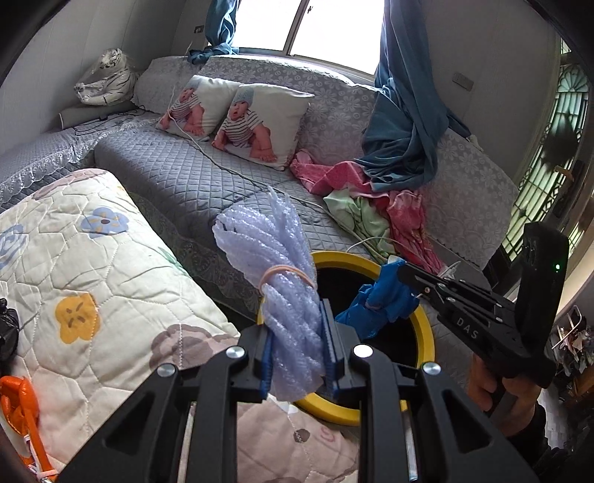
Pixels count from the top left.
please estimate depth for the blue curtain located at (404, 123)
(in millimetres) Roughly 713 millimetres.
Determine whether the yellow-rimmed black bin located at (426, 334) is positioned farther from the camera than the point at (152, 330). Yep.
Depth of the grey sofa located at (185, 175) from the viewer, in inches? Roughly 24.9 inches.
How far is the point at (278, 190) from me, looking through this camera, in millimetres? Roughly 713 millimetres.
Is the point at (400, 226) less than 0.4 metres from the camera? Nope.
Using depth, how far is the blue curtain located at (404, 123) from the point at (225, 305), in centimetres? Roughly 92.7 centimetres.
